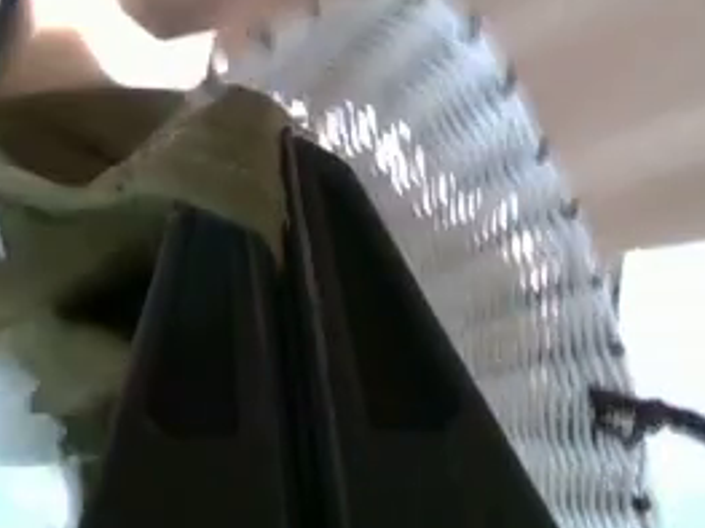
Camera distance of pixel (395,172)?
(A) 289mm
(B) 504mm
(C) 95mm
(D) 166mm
(B)
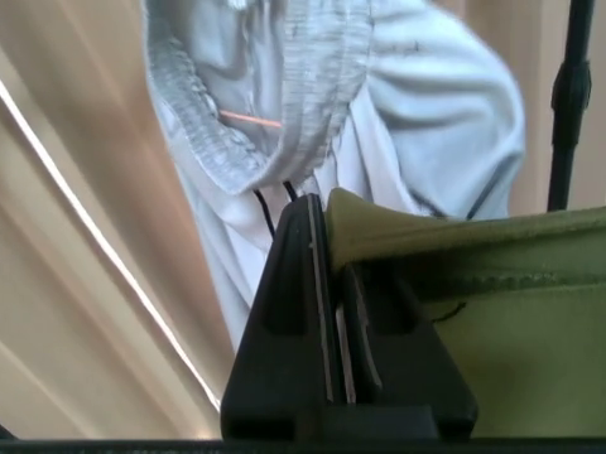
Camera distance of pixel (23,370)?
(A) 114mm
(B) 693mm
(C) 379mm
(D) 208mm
(B)
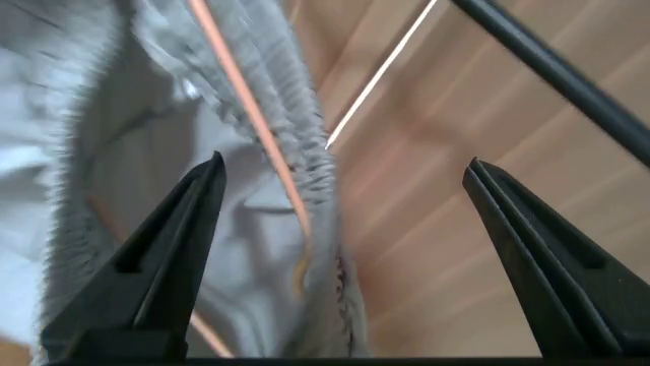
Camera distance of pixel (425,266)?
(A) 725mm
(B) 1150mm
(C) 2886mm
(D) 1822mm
(A)
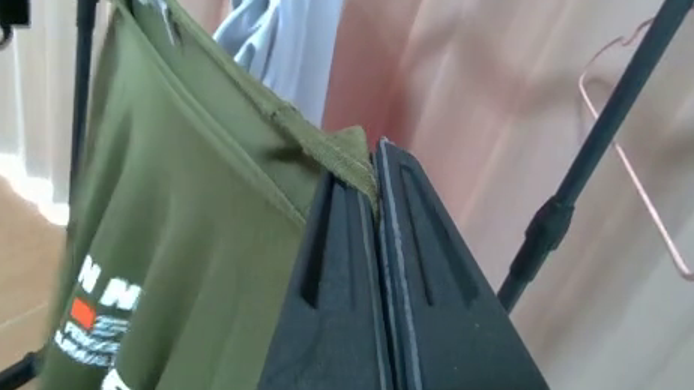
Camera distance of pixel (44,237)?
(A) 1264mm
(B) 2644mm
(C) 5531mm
(A)
